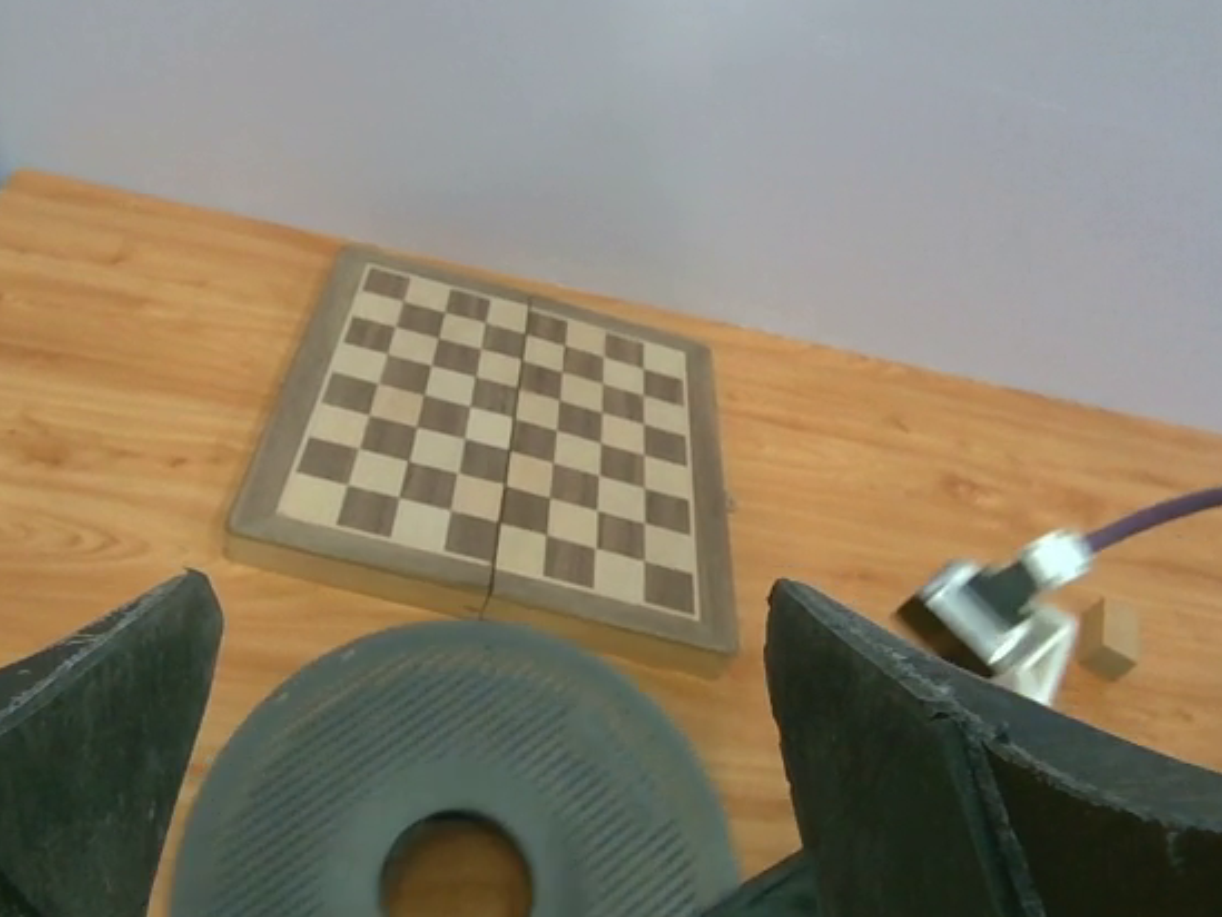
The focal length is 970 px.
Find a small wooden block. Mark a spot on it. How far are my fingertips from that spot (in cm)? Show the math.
Where the fingertips would meet: at (486, 601), depth: about 14.9 cm
Small wooden block: at (1111, 624), depth: about 63.2 cm
Forward = object depth - fingertip depth = 63.2 - 14.9 = 48.3 cm
Right of the fingertips: about 40.9 cm
Down from the fingertips: about 7.3 cm
Distance = sqrt(forward^2 + right^2 + down^2) = sqrt(48.3^2 + 40.9^2 + 7.3^2) = 63.7 cm
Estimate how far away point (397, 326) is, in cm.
65.1
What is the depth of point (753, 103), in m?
0.676
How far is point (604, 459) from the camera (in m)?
0.613
